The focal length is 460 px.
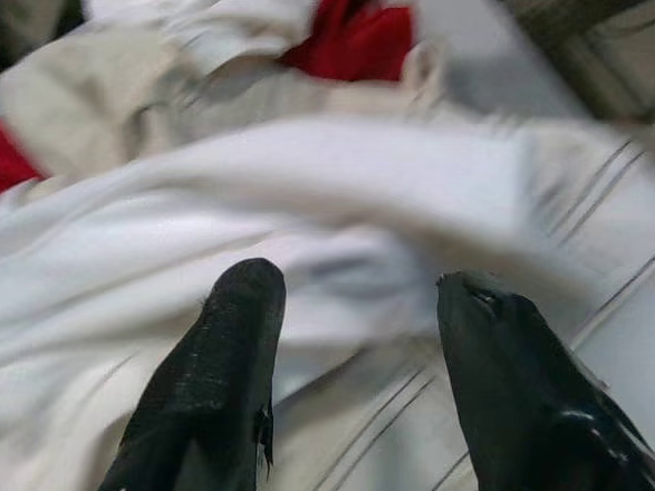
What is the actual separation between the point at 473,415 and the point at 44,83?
370mm

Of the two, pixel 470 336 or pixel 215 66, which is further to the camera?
pixel 215 66

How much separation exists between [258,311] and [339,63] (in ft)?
0.782

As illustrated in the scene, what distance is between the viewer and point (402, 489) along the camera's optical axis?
159 millimetres

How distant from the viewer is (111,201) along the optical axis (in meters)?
0.155

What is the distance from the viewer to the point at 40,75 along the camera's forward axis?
0.330 m

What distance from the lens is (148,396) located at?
0.205 ft

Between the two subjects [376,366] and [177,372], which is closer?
[177,372]

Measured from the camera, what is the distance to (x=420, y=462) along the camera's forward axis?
0.524 feet

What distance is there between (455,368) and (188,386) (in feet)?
0.172

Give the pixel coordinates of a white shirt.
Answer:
[296, 203]

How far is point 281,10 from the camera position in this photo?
0.859 ft

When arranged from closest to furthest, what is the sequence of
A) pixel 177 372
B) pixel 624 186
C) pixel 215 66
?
pixel 177 372 < pixel 624 186 < pixel 215 66

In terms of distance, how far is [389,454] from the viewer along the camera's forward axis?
0.164 m

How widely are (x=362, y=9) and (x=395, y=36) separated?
0.035 m

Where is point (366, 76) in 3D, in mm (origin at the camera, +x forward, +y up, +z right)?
(282, 104, 24)

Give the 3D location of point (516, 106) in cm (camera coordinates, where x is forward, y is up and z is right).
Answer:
(24.3, 7.3, 10.0)

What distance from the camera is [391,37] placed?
0.919 ft
